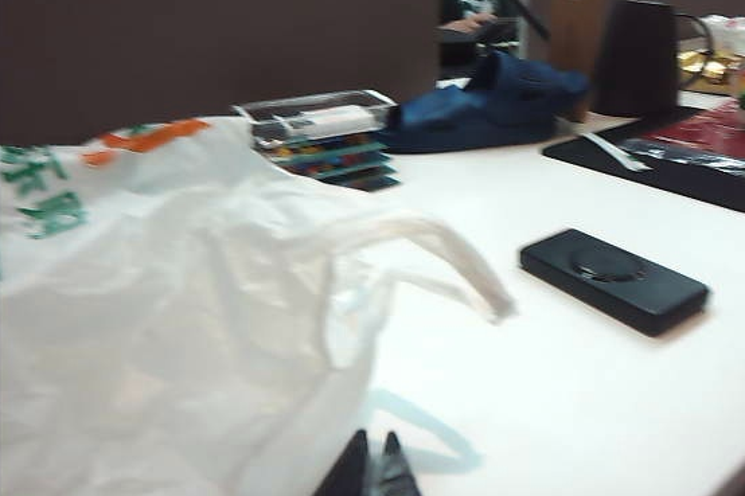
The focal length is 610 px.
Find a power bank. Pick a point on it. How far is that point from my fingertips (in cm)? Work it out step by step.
Where the fingertips would meet: pixel (374, 454), depth ~ 9.5 cm
Power bank: pixel (644, 295), depth ~ 44.1 cm
Forward = object depth - fingertip depth = 44.1 - 9.5 = 34.6 cm
Right of the fingertips ~ 16.1 cm
Down from the fingertips ~ 2.3 cm
Straight-line distance = sqrt(forward**2 + right**2 + down**2) = sqrt(34.6**2 + 16.1**2 + 2.3**2) = 38.2 cm
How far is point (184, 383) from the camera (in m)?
0.27
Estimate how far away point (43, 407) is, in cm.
23.8
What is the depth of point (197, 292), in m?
0.27
